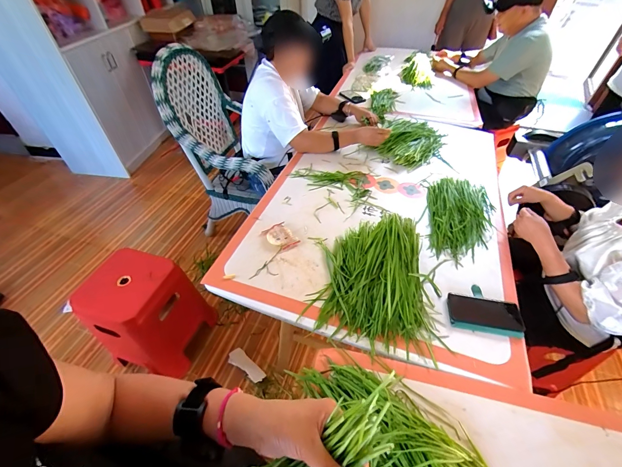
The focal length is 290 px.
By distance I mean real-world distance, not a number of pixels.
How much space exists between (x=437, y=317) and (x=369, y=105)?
1269 millimetres

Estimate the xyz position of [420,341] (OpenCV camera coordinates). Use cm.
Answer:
(25.6, 25.0, 67.0)

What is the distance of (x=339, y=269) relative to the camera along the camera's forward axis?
0.79 m

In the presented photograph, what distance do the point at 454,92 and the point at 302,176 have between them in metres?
1.26

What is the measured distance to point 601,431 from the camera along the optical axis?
1.808 feet

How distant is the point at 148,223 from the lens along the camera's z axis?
2.12 m

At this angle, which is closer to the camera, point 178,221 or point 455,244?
point 455,244

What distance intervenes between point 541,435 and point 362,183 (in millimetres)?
826

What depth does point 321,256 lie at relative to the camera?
0.84 m

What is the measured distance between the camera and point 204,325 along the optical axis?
5.035ft

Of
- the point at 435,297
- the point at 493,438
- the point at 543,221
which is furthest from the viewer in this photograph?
the point at 543,221

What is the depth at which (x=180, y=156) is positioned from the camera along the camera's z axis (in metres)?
2.62

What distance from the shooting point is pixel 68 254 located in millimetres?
1996

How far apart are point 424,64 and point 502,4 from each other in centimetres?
47.0

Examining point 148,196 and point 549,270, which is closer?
point 549,270

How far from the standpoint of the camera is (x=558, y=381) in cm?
111.5

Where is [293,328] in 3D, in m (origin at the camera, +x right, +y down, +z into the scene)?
(-0.059, 0.334, 1.013)

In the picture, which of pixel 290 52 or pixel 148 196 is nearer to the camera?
pixel 290 52

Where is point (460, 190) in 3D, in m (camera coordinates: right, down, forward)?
(0.525, -0.151, 1.003)

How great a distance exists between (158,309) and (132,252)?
0.26 meters

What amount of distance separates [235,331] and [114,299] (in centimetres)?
59.5

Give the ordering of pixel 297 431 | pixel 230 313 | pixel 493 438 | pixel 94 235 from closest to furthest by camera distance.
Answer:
pixel 297 431, pixel 493 438, pixel 230 313, pixel 94 235

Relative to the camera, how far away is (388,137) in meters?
1.20
